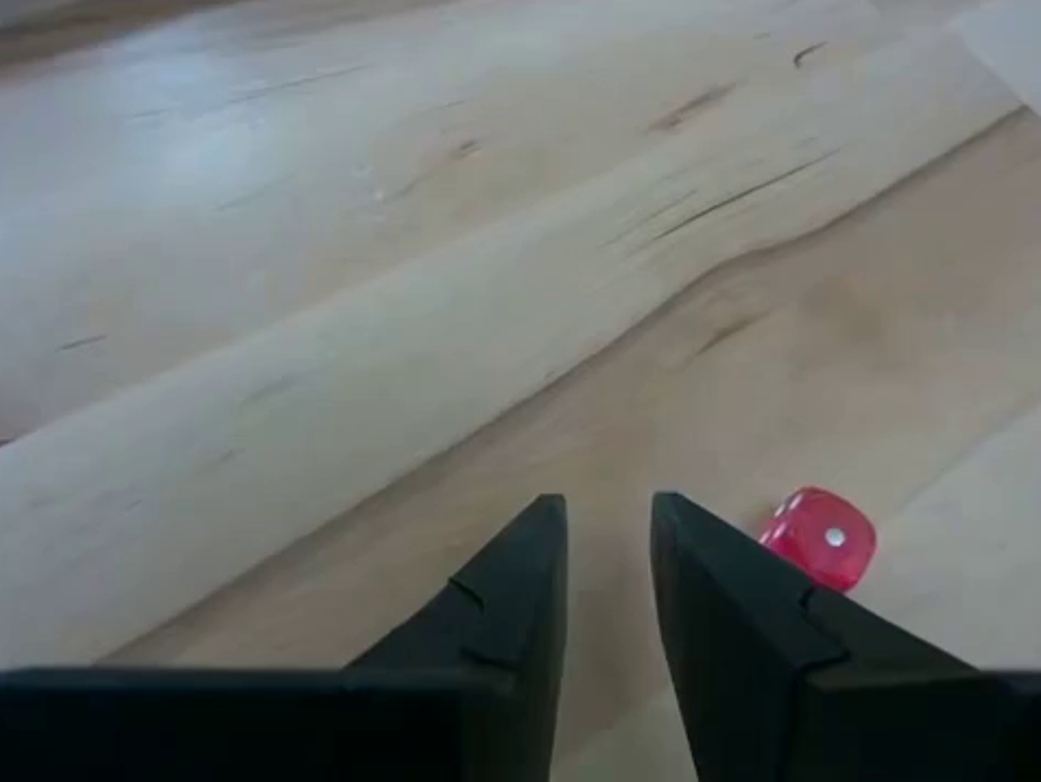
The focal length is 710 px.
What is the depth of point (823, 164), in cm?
15.7
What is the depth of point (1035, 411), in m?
0.139
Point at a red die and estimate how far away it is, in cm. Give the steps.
Position in the image: (821, 534)
Edge pixels: (779, 505), (867, 566)
Apparent span = sqrt((867 - 779)**2 + (566 - 505)**2) = 107 px
Physical span ~ 1.7 cm
Distance = focal length * physical span / apparent span = 710 * 1.7 / 107 = 11.3 cm
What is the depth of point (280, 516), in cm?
11.4
